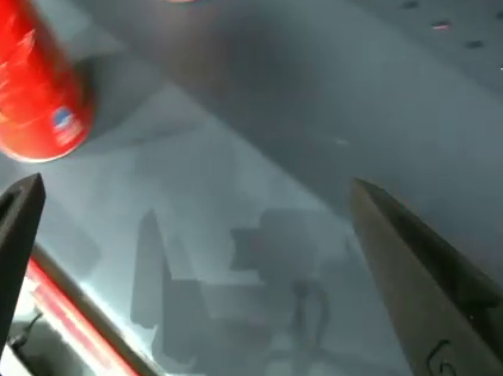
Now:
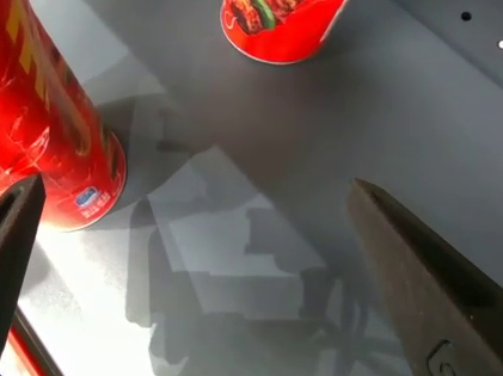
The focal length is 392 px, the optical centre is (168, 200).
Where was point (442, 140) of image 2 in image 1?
[330, 54]
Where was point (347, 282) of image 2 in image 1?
[268, 165]
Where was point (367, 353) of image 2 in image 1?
[289, 215]
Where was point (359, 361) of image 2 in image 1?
[283, 221]
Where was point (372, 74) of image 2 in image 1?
[271, 12]
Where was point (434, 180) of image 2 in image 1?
[327, 84]
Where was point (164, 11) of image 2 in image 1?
out of view
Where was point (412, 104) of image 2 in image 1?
[305, 31]
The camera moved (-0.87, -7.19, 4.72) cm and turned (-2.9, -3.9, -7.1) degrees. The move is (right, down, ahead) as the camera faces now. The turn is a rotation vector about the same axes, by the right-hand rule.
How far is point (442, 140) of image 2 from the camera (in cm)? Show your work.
In image 1: (330, 54)
Lens distortion: small
Without the rotation = (330, 54) rotated by (2.9, 3.9, 7.1) degrees = (385, 50)
Disparity in y = 50 − 140 = -90 px
Pixels from centre = 50 − 200 = -150 px
Depth = (focal length × move down − pixels from centre × move ahead) / disparity = (392 × (-7.19) − (-150) × 4.72) / (-90) = (-2818.48 − (-708)) / (-90) = -2110.48 / (-90) = 23.4 cm
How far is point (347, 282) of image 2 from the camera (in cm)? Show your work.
In image 1: (268, 165)
Lens distortion: small
Without the rotation = (268, 165) rotated by (2.9, 3.9, 7.1) degrees = (302, 159)
Disparity in y = 159 − 282 = -123 px
Pixels from centre = 159 − 200 = -41 px
Depth = (focal length × move down − pixels from centre × move ahead) / disparity = (392 × (-7.19) − (-41) × 4.72) / (-123) = (-2818.48 − (-193.52)) / (-123) = -2624.96 / (-123) = 21.3 cm
